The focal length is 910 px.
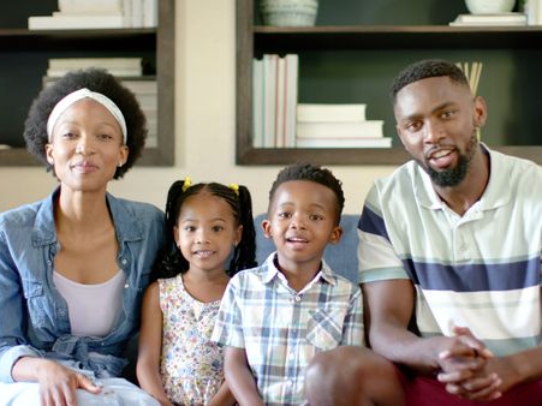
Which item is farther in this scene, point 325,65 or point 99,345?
point 325,65

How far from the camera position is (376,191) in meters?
1.96

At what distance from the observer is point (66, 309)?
2015 millimetres

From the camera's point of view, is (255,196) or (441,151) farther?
(255,196)

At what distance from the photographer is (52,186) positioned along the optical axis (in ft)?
9.92

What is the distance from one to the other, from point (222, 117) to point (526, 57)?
1097 mm

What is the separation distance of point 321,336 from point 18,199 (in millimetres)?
1481

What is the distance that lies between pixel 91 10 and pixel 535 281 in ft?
5.86

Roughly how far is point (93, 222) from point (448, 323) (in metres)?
0.88

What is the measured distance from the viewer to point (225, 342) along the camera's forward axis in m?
1.99

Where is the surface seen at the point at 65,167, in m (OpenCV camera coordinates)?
(-0.45, -0.08, 2.01)

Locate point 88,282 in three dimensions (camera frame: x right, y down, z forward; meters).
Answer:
(-0.42, 0.18, 2.06)

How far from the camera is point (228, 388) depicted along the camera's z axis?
1972mm

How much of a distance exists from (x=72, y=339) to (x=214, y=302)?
1.09ft

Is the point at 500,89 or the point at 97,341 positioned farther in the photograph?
the point at 500,89

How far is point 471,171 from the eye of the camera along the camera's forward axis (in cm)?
190

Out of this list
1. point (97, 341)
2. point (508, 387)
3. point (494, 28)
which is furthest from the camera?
point (494, 28)

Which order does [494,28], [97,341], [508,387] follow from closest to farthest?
[508,387] → [97,341] → [494,28]

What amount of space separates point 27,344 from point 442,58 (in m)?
1.82

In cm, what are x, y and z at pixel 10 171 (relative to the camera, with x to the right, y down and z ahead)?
(-87, -11, 302)

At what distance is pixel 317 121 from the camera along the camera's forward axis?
294cm

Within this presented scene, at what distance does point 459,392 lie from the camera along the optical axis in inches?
64.0

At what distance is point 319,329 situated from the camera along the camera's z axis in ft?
6.35
